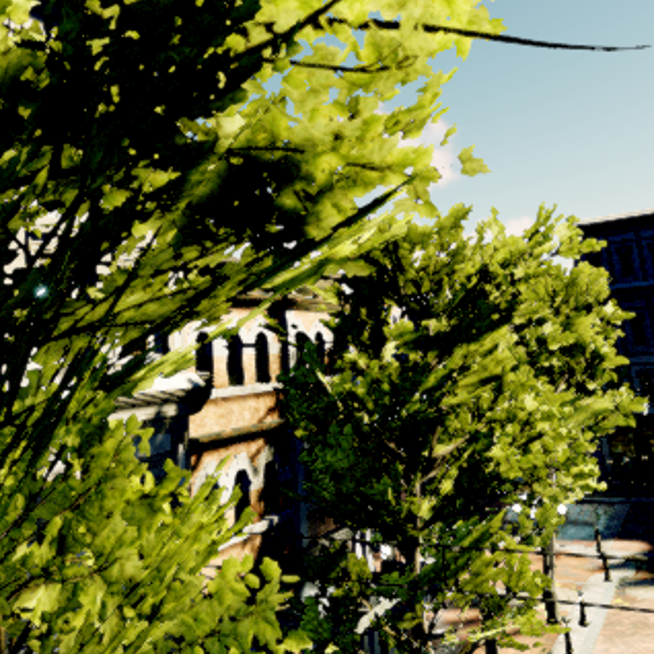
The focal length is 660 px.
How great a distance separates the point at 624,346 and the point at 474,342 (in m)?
29.5

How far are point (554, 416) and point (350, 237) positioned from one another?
1003 centimetres

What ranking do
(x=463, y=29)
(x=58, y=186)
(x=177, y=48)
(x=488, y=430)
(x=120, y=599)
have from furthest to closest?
(x=488, y=430) > (x=120, y=599) > (x=58, y=186) > (x=463, y=29) > (x=177, y=48)

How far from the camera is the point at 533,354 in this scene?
16810 millimetres

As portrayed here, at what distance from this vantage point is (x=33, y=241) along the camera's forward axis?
963cm

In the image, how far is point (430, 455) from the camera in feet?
39.2

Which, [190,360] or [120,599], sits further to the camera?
[120,599]

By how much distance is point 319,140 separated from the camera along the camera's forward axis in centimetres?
316

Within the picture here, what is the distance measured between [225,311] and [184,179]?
255 cm

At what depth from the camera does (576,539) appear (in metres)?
27.5

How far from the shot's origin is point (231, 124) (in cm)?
297

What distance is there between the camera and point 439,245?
476 inches

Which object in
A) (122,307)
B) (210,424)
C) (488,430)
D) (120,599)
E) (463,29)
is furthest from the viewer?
(210,424)

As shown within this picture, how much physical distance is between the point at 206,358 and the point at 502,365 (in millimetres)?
5866

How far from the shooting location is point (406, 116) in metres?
3.99

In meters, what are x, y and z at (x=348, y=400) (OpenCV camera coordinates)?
(0.35, 1.10, 10.80)

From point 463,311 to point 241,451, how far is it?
19.4 feet

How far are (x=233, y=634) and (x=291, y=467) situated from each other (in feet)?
37.2

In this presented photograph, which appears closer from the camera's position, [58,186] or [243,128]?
[243,128]

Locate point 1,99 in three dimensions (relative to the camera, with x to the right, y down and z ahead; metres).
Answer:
(-1.47, -1.03, 2.86)

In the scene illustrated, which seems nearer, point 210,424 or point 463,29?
point 463,29

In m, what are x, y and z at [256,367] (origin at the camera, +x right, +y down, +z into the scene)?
(-1.59, 0.81, 15.09)

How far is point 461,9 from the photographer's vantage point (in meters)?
2.62
